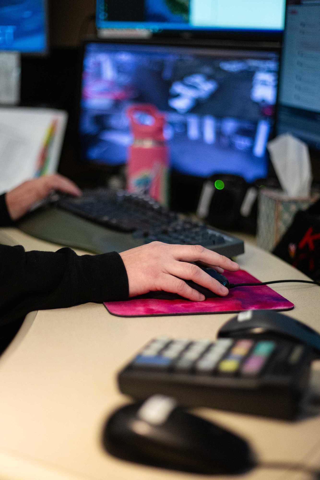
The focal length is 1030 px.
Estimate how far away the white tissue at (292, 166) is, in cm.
168.2
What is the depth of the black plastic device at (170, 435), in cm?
101.8
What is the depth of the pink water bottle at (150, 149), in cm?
189.4
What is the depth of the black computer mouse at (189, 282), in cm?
134.4
